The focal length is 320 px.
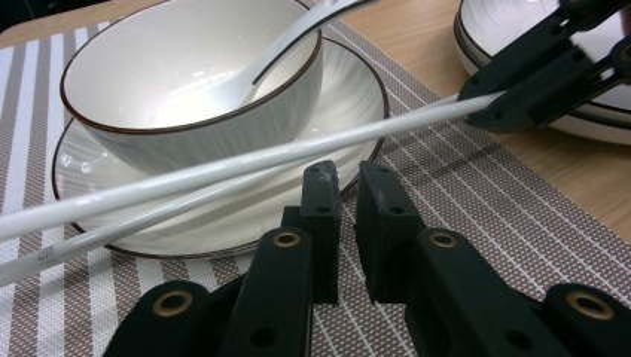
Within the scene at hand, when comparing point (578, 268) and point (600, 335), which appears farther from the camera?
point (578, 268)

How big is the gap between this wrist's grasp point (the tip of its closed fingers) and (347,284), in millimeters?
52

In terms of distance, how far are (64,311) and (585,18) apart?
23.7 cm

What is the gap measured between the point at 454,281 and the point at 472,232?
112mm

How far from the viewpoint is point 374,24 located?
11.45 inches

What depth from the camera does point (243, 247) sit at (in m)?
0.127

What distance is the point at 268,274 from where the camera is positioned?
5.9 centimetres

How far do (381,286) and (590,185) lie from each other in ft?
0.522

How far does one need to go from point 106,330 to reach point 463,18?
265 mm

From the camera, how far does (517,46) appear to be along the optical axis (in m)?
0.111

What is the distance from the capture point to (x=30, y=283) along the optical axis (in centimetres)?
15.7

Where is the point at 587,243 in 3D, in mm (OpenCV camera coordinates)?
(126, 30, 148)

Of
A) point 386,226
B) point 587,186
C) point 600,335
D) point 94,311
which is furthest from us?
point 587,186

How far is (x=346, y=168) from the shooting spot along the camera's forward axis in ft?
0.540

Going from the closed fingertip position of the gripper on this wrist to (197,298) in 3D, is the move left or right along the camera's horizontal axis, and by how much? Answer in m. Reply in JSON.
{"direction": "left", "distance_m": 0.031}

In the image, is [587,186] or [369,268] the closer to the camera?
[369,268]

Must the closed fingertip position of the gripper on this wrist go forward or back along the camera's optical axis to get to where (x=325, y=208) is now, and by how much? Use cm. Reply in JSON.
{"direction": "back", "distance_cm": 3.7}

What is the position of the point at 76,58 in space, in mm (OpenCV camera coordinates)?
(-109, -55, 147)

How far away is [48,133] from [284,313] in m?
0.265

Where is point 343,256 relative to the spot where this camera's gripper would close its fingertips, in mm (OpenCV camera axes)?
(3, 30, 40)

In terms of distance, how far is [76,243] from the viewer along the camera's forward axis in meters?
0.114

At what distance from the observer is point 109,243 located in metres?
0.130

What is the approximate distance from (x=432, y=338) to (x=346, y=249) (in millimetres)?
91

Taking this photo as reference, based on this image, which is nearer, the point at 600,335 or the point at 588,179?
the point at 600,335

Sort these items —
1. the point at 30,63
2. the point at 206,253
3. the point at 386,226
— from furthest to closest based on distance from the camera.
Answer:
the point at 30,63 > the point at 206,253 > the point at 386,226

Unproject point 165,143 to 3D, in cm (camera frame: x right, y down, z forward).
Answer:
(-5.3, -1.3, 11.4)

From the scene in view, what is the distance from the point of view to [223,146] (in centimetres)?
12.1
